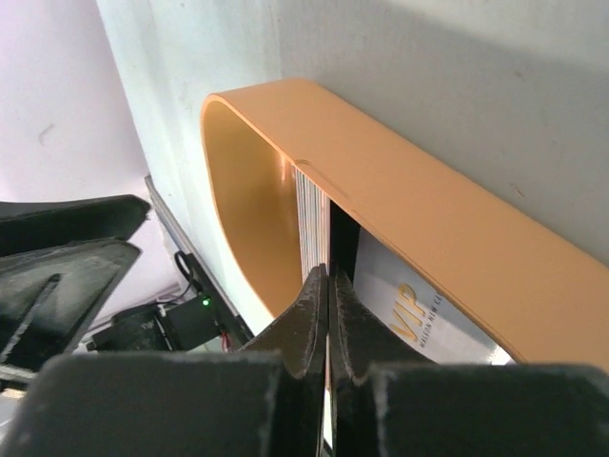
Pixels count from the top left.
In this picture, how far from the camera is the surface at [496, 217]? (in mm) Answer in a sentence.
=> Looking through the camera, the surface at [496, 217] is about 102 mm away.
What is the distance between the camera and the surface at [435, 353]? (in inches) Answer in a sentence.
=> The surface at [435, 353] sits 5.2 in from the camera.
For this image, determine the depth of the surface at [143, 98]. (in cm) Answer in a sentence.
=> The camera sees the surface at [143, 98] at a depth of 49.9 cm.
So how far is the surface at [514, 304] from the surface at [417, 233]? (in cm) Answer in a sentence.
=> Between the surface at [514, 304] and the surface at [417, 233], the distance is 2.6 cm.
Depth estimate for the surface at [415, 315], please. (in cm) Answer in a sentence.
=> The surface at [415, 315] has a depth from the camera of 13.2 cm.
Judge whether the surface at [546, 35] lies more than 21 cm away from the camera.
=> Nope
